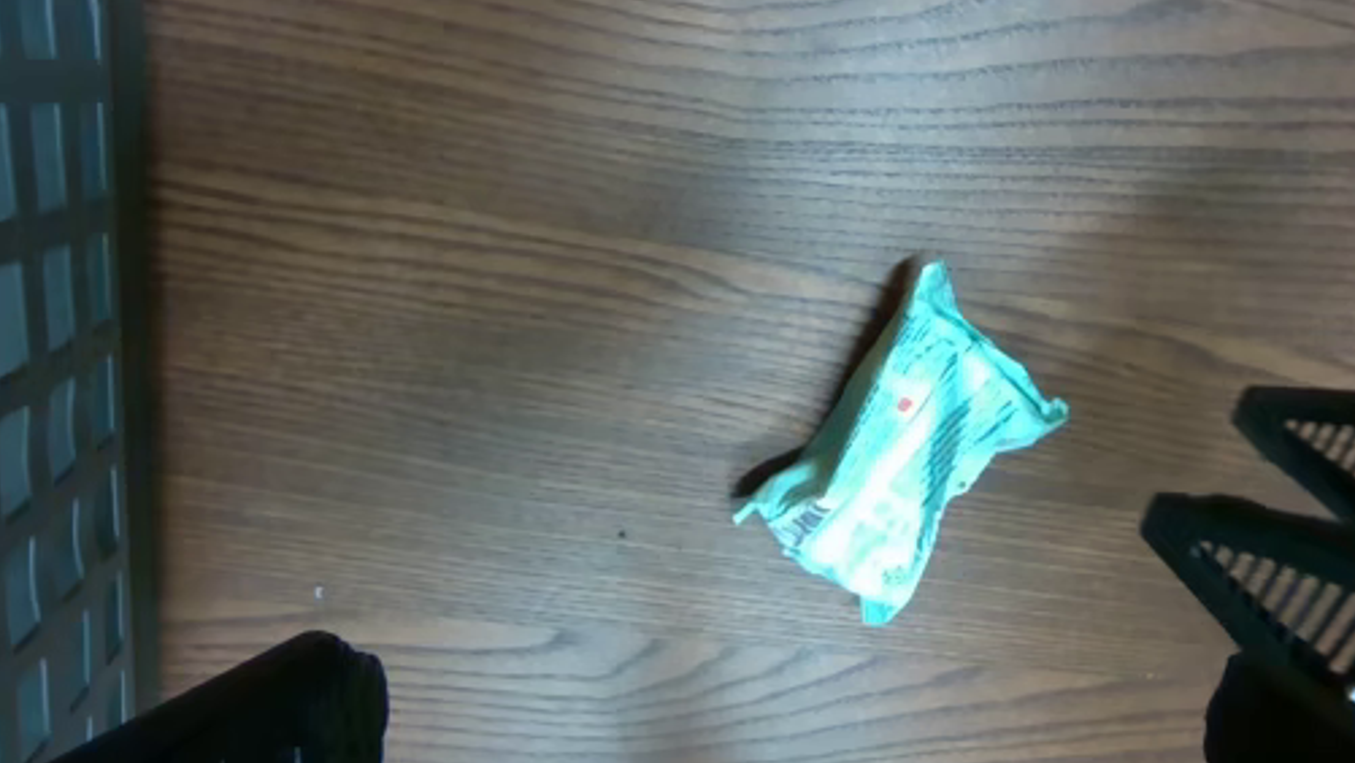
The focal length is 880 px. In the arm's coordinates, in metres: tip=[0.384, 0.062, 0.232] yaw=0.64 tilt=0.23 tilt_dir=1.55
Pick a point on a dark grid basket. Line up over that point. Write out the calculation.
Dark grid basket: pixel (41, 672)
Going straight down, the gripper lands at: (697, 293)
Offset right in the picture ~ -0.182 m
Offset up in the picture ~ -0.086 m
Picture right, in the arm's axes = (cos(yaw), sin(yaw)) = (cos(0.64), sin(0.64)) = (0.802, 0.597)
Picture up, in the arm's axes = (-sin(yaw), cos(yaw)) = (-0.597, 0.802)
Move = offset right * picture right + offset up * picture up = -0.182 * (0.802, 0.597) + (-0.086) * (-0.597, 0.802) = (-0.095, -0.178) m
Goal = tip + move = (0.384, 0.062) + (-0.095, -0.178) = (0.289, -0.116) m
Distance to move = sqrt((-0.095)**2 + (-0.178)**2) = 0.202 m
Lined up before the move (within 0.02 m)? 0.202 >= 0.02, so no
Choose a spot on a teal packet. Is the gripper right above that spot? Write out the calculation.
Teal packet: pixel (942, 404)
Going straight down, the gripper lands at: (697, 293)
Offset right in the picture ~ 0.085 m
Offset up in the picture ~ -0.036 m
Picture right, in the arm's axes = (cos(yaw), sin(yaw)) = (cos(0.64), sin(0.64)) = (0.802, 0.597)
Picture up, in the arm's axes = (-sin(yaw), cos(yaw)) = (-0.597, 0.802)
Move = offset right * picture right + offset up * picture up = 0.085 * (0.802, 0.597) + (-0.036) * (-0.597, 0.802) = (0.090, 0.022) m
Goal = tip + move = (0.384, 0.062) + (0.090, 0.022) = (0.474, 0.084) m
Distance to move = sqrt(0.090**2 + 0.022**2) = 0.093 m
Lined up (within 0.02 m)? 0.093 >= 0.02, so no
